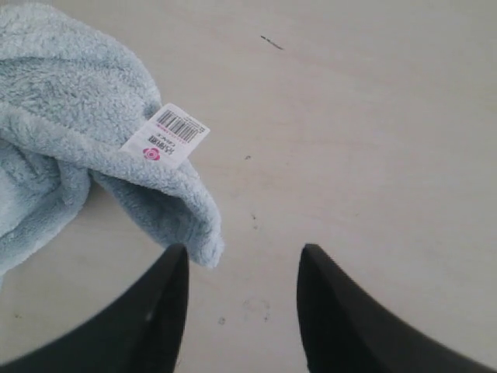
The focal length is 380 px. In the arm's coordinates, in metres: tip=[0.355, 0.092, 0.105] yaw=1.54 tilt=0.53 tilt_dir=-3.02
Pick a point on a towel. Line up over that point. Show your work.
Towel: at (78, 93)
Going straight down, the gripper lands at: (258, 255)
Error right in the image ≈ -0.093 m
Error up in the image ≈ 0.083 m
Image right, in the arm's axes = (cos(yaw), sin(yaw)) = (cos(1.54), sin(1.54)) = (0.031, 1.000)
Image up, in the arm's axes = (-sin(yaw), cos(yaw)) = (-1.000, 0.031)
Move = error right * image right + error up * image up = -0.093 * (0.031, 1.000) + 0.083 * (-1.000, 0.031) = (-0.086, -0.090) m
Goal = tip + move = (0.355, 0.092) + (-0.086, -0.090) = (0.269, 0.002) m
Length of the move = sqrt((-0.086)^2 + (-0.090)^2) = 0.124 m
Lined up already (within 0.02 m)? 0.124 >= 0.02, so no
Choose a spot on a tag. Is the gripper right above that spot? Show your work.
Tag: at (172, 135)
Going straight down, the gripper lands at: (258, 255)
Error right in the image ≈ -0.047 m
Error up in the image ≈ 0.065 m
Image right, in the arm's axes = (cos(yaw), sin(yaw)) = (cos(1.54), sin(1.54)) = (0.031, 1.000)
Image up, in the arm's axes = (-sin(yaw), cos(yaw)) = (-1.000, 0.031)
Move = error right * image right + error up * image up = -0.047 * (0.031, 1.000) + 0.065 * (-1.000, 0.031) = (-0.066, -0.045) m
Goal = tip + move = (0.355, 0.092) + (-0.066, -0.045) = (0.289, 0.047) m
Length of the move = sqrt((-0.066)^2 + (-0.045)^2) = 0.080 m
Lined up (within 0.02 m)? 0.080 >= 0.02, so no
